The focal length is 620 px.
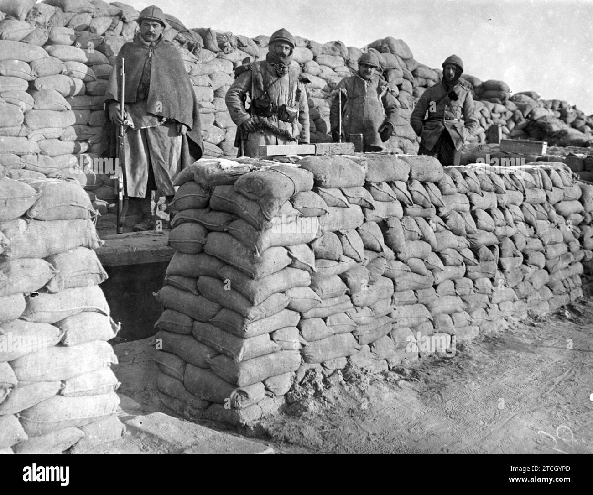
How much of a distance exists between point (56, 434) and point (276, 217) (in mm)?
1607

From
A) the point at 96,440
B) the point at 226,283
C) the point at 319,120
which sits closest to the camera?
the point at 96,440

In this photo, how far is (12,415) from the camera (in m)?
2.50

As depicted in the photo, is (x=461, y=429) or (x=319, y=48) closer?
(x=461, y=429)

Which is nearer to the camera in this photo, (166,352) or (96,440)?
(96,440)

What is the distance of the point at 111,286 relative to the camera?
4.79 metres

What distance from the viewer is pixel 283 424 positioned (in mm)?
3488

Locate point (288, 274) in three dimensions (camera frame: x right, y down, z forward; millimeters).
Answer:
(-50, 159, 3625)

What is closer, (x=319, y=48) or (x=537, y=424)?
(x=537, y=424)

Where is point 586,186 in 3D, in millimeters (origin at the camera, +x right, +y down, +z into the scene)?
(3089, -651, 6555)

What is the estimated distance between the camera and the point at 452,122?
6.77 metres

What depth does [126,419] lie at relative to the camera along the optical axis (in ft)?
9.87

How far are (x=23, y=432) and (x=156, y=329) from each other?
2.38 meters

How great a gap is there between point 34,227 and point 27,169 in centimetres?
415

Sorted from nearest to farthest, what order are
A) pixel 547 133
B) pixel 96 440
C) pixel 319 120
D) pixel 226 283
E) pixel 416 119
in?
pixel 96 440, pixel 226 283, pixel 416 119, pixel 319 120, pixel 547 133

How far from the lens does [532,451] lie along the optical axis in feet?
11.1

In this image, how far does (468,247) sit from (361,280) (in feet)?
4.76

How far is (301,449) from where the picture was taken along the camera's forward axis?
3.30 meters

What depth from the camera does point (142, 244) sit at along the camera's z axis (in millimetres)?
4988

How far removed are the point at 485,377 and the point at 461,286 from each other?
87cm

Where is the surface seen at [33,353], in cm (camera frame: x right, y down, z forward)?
(-110, 45, 258)

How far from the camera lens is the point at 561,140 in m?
13.3

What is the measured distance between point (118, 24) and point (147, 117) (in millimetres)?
1916
